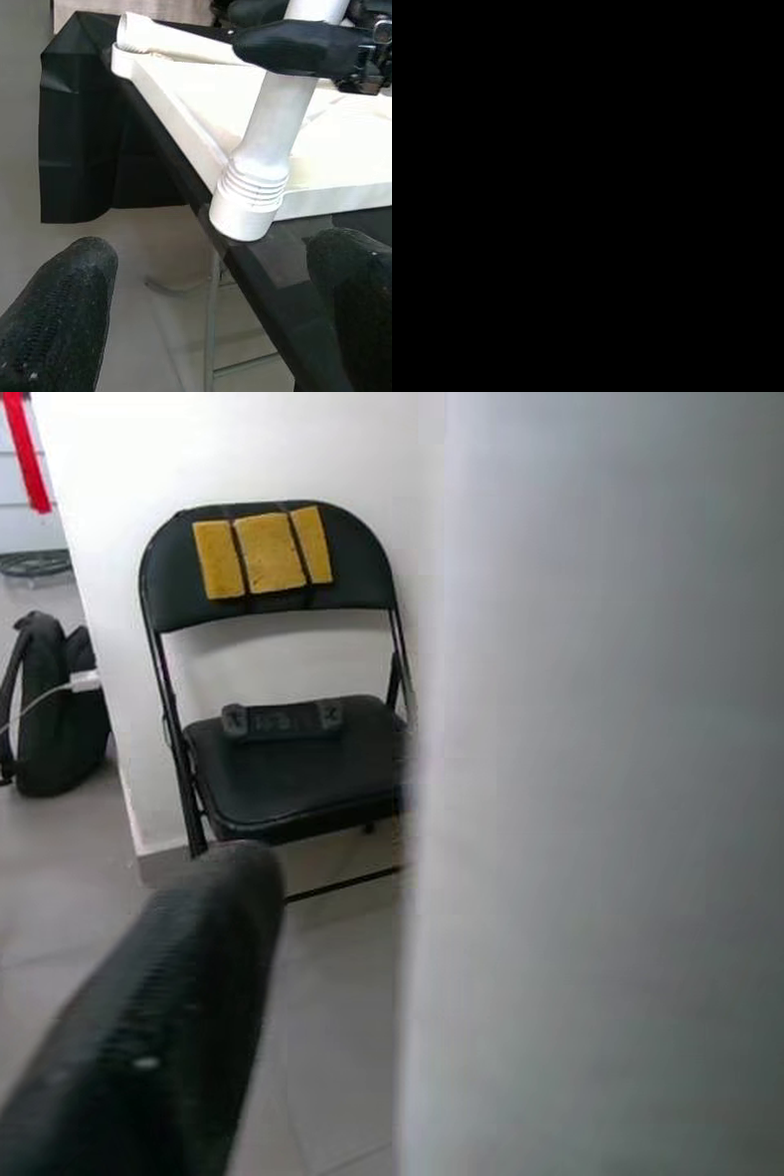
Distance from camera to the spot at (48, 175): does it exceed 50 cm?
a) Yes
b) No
a) Yes
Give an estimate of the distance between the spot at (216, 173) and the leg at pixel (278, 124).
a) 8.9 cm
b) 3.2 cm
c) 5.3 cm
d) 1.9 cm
a) 8.9 cm
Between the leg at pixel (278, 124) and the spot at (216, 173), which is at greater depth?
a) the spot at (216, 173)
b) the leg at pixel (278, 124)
a) the spot at (216, 173)
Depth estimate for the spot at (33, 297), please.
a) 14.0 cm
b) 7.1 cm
b) 7.1 cm
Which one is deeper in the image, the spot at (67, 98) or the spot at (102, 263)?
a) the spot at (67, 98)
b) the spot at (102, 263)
a) the spot at (67, 98)
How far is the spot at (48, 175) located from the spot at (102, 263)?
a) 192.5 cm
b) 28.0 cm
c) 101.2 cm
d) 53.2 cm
c) 101.2 cm
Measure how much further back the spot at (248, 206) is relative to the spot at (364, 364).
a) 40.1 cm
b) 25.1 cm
b) 25.1 cm
